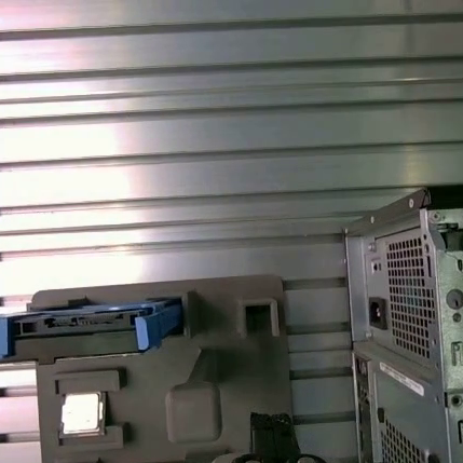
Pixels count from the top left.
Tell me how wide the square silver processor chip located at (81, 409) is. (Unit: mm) The width across the square silver processor chip located at (81, 409) works out to 35 mm.
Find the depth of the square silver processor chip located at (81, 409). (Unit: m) Looking through the camera, the square silver processor chip located at (81, 409) is about 0.355 m away.
